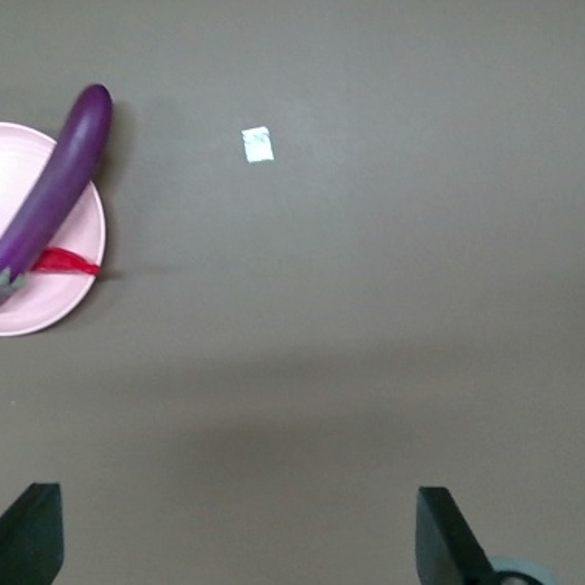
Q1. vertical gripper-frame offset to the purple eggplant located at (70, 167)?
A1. Up by 12.0 cm.

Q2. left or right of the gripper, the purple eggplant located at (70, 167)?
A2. Left.

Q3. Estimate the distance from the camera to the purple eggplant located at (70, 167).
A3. 51.7 cm.

